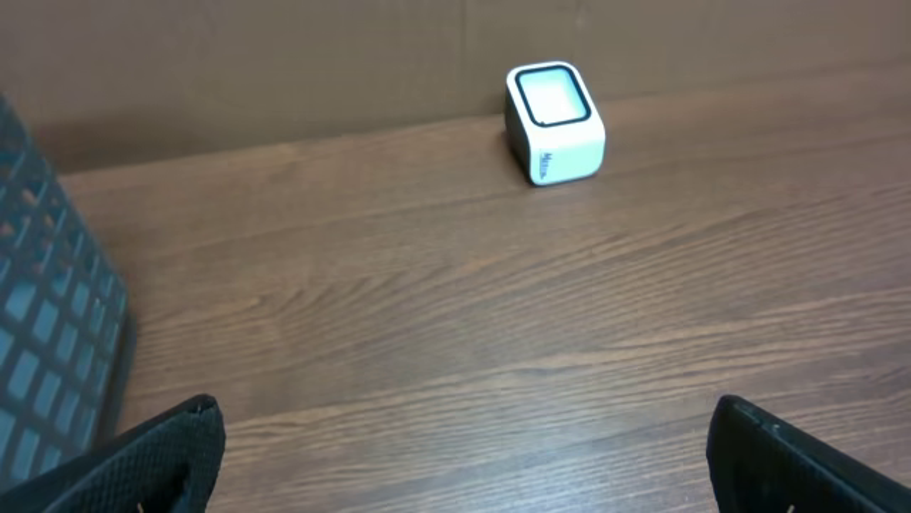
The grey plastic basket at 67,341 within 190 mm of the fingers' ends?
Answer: No.
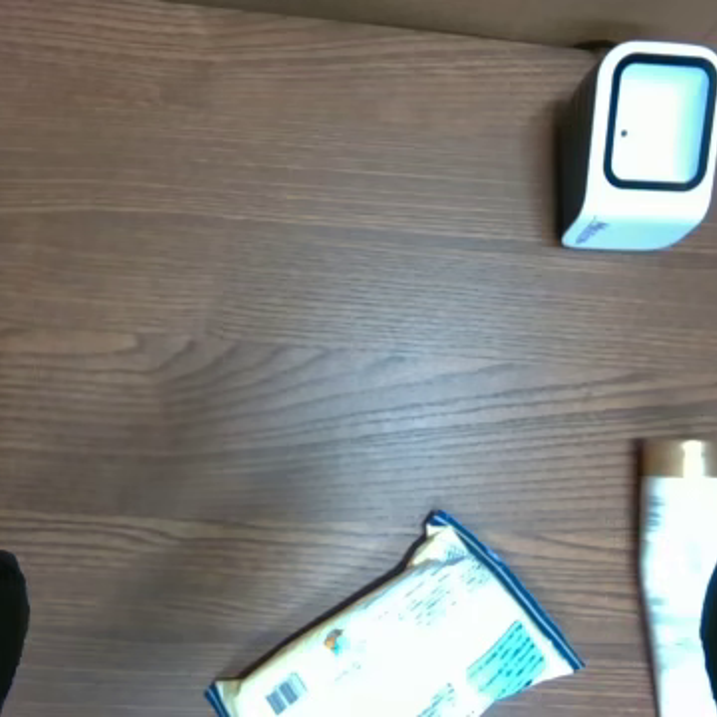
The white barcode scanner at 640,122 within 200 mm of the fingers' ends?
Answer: No.
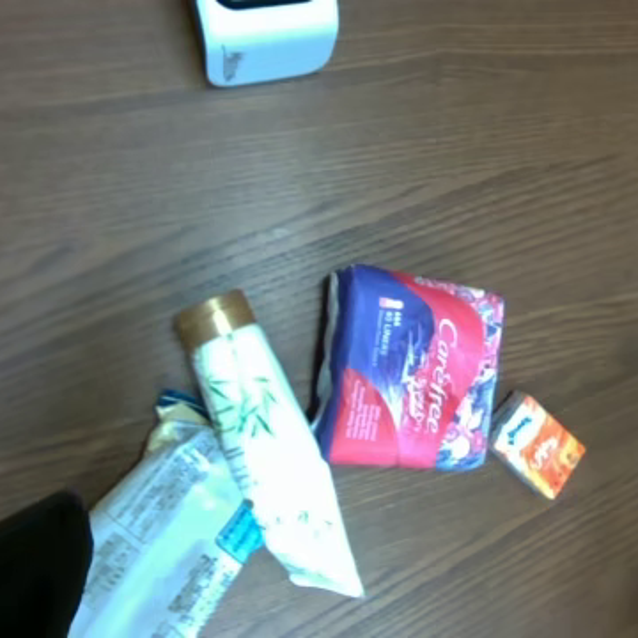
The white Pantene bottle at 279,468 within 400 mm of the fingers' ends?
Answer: Yes.
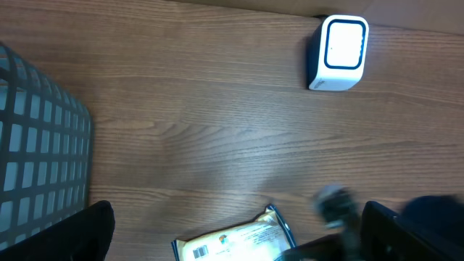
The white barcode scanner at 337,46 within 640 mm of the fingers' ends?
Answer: Yes.
